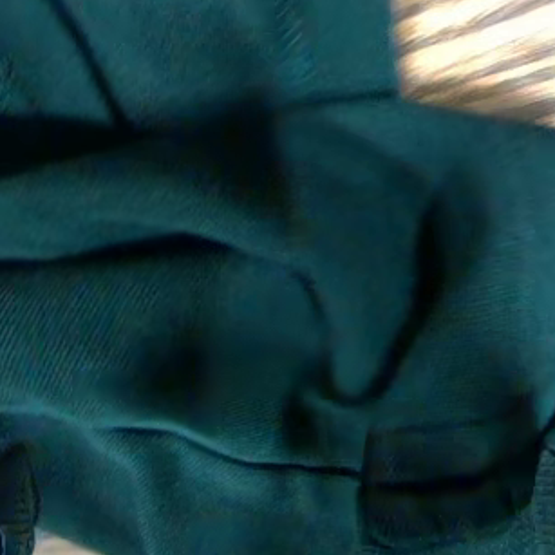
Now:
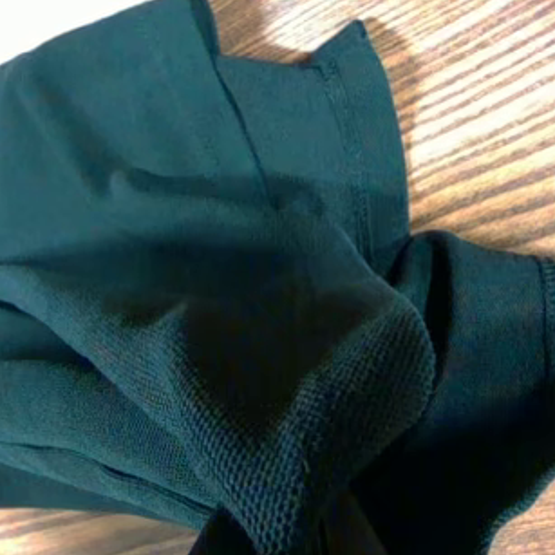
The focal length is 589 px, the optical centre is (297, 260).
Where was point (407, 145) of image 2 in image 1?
[402, 47]
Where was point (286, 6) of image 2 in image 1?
out of view
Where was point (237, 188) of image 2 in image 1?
[55, 123]
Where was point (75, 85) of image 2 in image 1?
out of view
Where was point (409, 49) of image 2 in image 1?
out of view
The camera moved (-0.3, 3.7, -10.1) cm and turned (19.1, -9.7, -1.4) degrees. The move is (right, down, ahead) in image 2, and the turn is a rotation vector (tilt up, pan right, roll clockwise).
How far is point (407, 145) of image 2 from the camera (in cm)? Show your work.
Match in image 1: (402, 47)
Lens distortion: small
Without the rotation = (402, 47) rotated by (-19.1, 9.7, 1.4) degrees = (503, 251)
Disparity in y = 251 − 145 = 106 px
Pixels from centre = 251 − 260 = -9 px
Depth = (focal length × move down − pixels from centre × move ahead) ÷ disparity = (589 × 3.7 − (-9) × (-10.1)) ÷ 106 = (2179.3 − 90.9) ÷ 106 = 2088.4 ÷ 106 = 19.7 cm
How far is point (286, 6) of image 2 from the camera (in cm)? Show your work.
Match in image 1: out of view, so can't triangulate
Estimated depth ≈ 20.3 cm
